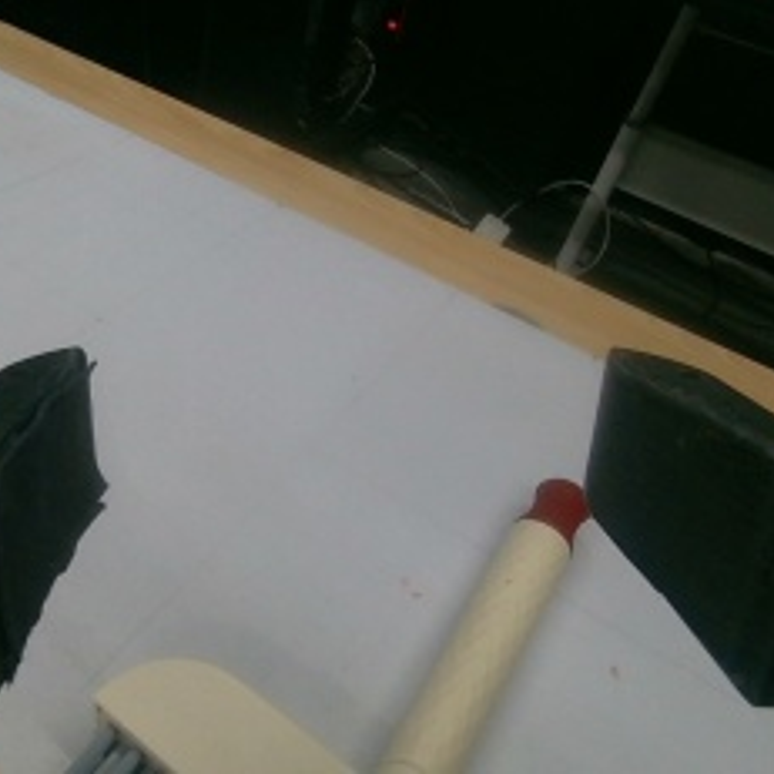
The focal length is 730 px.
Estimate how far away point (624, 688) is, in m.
0.245
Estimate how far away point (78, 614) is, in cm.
23.7
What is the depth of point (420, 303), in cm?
39.0
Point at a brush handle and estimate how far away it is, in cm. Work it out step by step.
Location: (440, 728)
Endpoints: (462, 620), (519, 649)
Size in the image = √((519 - 462)² + (649 - 620)²) = 64 px
Real size ≈ 2.0 cm
Distance = focal length × real size / size in the image = 730 × 2.0 / 64 = 22.8 cm
